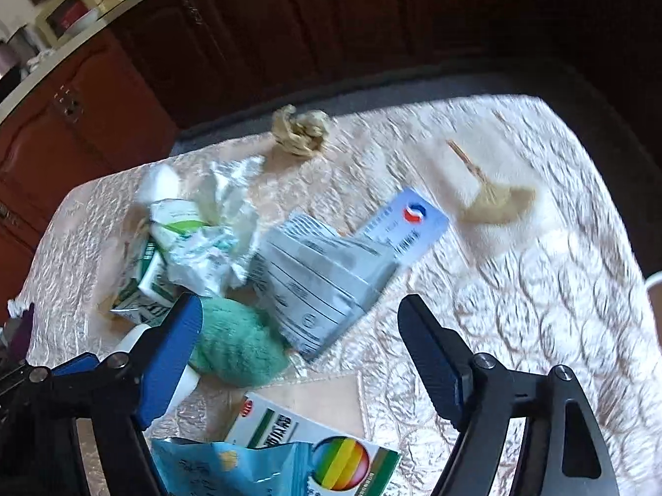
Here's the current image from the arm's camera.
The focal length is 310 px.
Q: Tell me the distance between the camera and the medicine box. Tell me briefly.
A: About 14.1 centimetres from the camera.
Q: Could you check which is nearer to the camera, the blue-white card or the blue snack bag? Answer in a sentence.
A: The closer one is the blue snack bag.
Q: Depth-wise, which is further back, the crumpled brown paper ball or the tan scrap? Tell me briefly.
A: The crumpled brown paper ball, by depth.
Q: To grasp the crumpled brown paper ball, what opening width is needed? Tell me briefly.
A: 5.7 centimetres
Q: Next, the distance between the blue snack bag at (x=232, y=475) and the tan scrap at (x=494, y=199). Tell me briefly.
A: Straight line: 26.2 centimetres.
